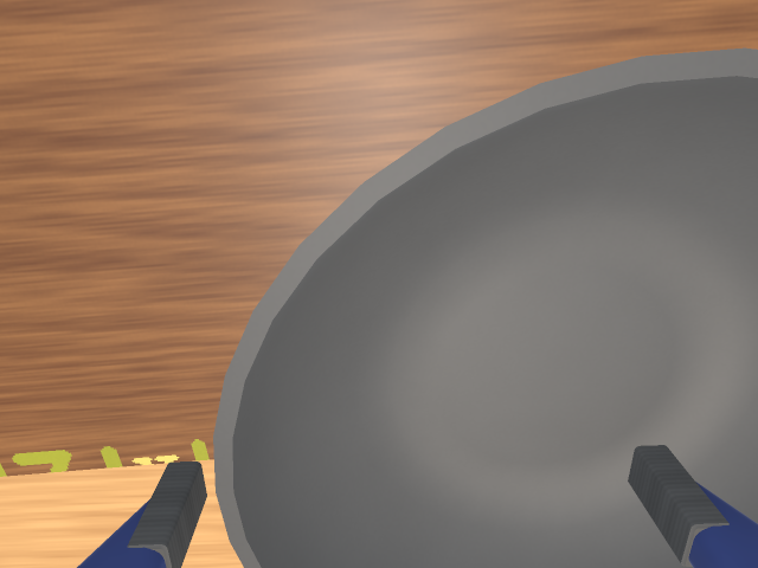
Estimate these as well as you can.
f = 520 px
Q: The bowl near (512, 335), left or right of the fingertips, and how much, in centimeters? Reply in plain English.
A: 2.0 centimeters right or so.
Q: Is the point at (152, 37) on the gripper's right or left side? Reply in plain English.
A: My answer: left.
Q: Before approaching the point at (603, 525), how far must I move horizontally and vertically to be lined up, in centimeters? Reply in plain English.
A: 4.9 centimeters right and 2.5 centimeters down.
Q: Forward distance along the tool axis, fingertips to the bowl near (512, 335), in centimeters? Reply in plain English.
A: Around 0.9 centimeters to go.
